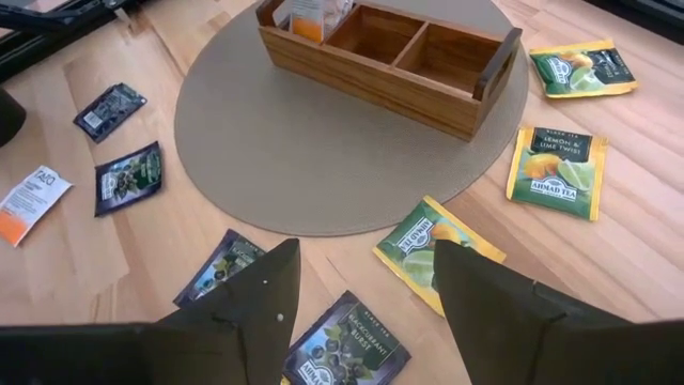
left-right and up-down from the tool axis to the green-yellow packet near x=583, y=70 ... Right by 21.2 cm; up by 5.2 cm.
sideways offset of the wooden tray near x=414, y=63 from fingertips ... Right by 6.0 cm.
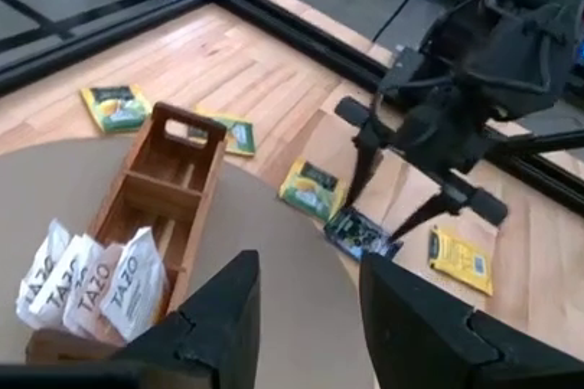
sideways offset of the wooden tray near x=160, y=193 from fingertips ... Left by 10.1 cm.
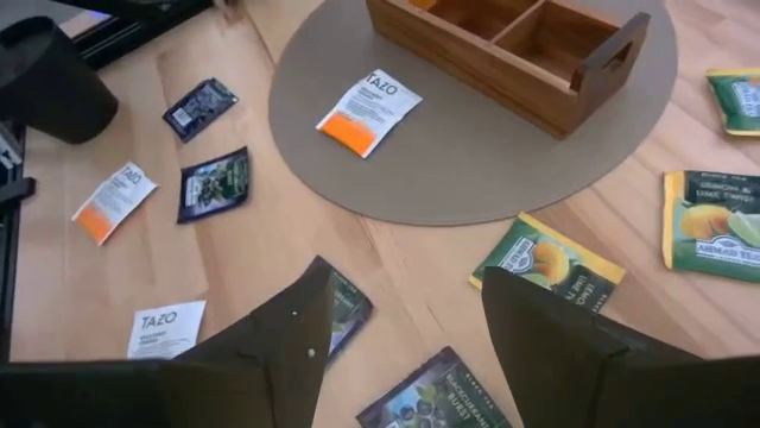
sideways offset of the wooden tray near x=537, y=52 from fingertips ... Right by 12.9 cm.
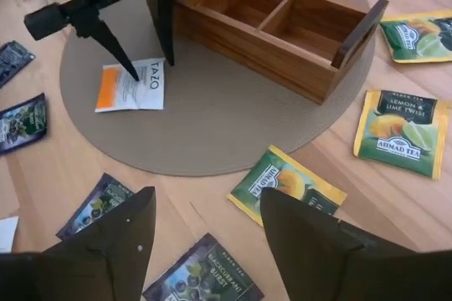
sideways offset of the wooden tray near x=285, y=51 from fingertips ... Right by 7.8 cm.
